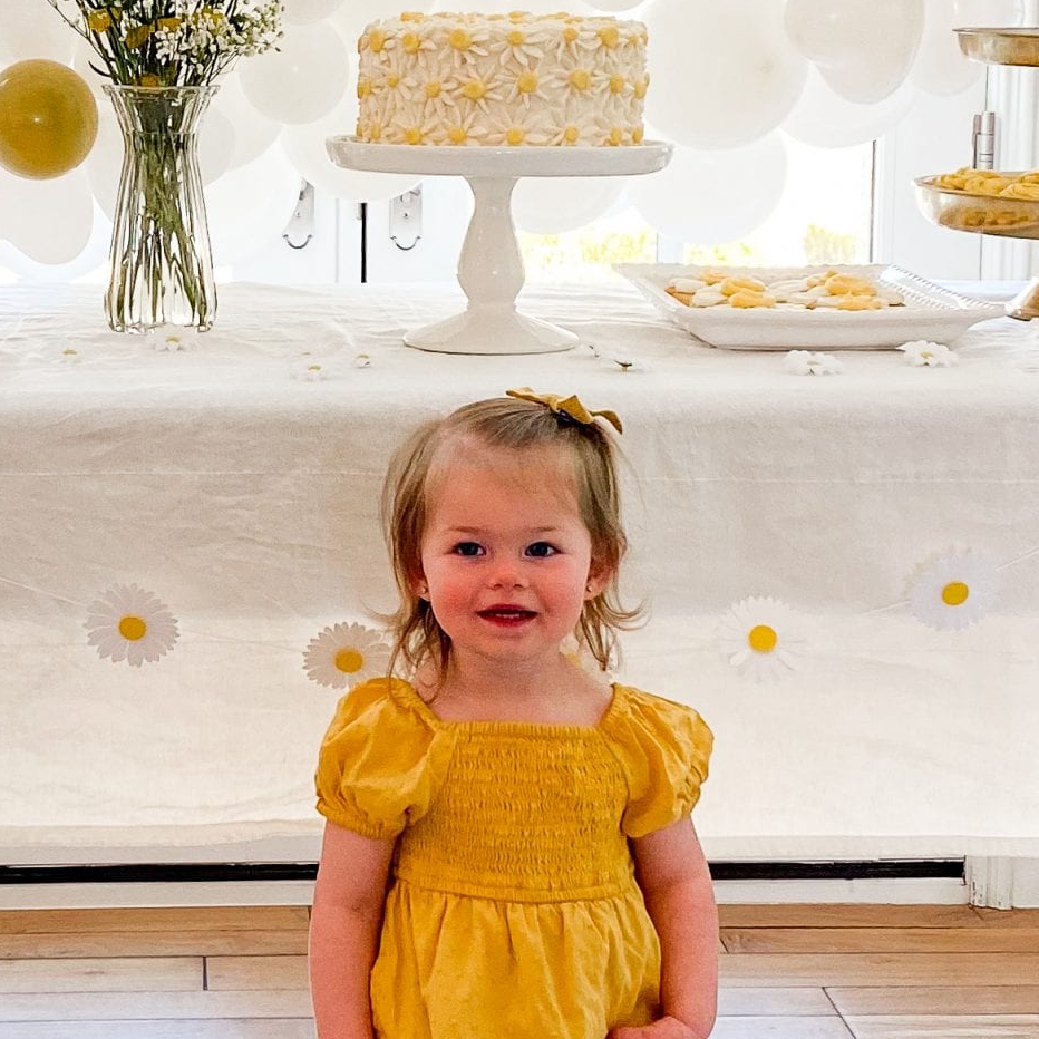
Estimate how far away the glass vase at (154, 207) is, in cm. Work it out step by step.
Edge pixels: (159, 86), (159, 324)
Actual span ≈ 22.0 cm
Apparent span = 324 - 86 = 238 px
Focal length ≈ 2400 px
Depth = focal length × actual span / apparent span = 2400 × 22.0 / 238 = 221.8 cm
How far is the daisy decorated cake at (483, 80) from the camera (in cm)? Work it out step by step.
Edge pixels: (356, 78), (647, 78)
Actual span ≈ 24.1 cm
Apparent span = 647 - 356 = 291 px
Depth = focal length × actual span / apparent span = 2400 × 24.1 / 291 = 198.8 cm
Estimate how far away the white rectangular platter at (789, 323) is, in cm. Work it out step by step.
Edge pixels: (653, 307), (1005, 309)
Actual span ≈ 30.6 cm
Apparent span = √((1005 - 653)² + (309 - 307)²) = 352 px
Depth = focal length × actual span / apparent span = 2400 × 30.6 / 352 = 208.6 cm
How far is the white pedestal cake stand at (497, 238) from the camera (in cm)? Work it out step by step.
Edge pixels: (328, 153), (670, 157)
Actual span ≈ 29.4 cm
Apparent span = √((670 - 328)² + (157 - 153)²) = 342 px
Depth = focal length × actual span / apparent span = 2400 × 29.4 / 342 = 206.3 cm
